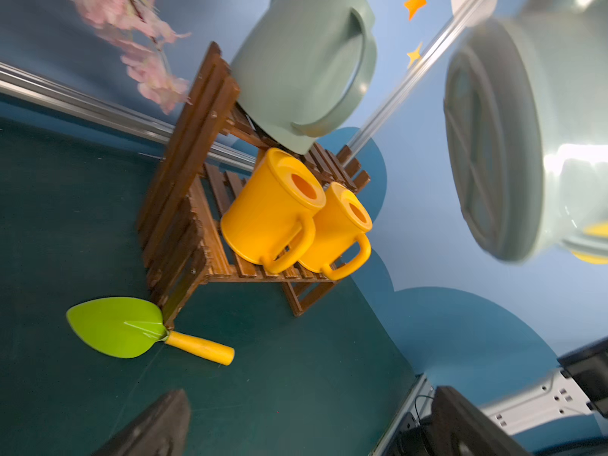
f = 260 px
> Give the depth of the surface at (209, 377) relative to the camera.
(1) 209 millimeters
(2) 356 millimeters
(2) 356 millimeters
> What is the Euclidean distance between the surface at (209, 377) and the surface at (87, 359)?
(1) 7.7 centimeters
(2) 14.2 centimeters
(2) 14.2 centimeters
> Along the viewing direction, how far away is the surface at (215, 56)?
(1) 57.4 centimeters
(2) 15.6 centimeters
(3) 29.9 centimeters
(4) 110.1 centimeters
(3) 29.9 centimeters
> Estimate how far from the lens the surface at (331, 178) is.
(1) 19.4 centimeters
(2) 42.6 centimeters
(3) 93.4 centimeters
(2) 42.6 centimeters
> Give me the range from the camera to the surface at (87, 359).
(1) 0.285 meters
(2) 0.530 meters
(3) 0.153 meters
(1) 0.285 meters
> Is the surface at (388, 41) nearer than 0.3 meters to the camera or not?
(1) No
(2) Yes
(1) No
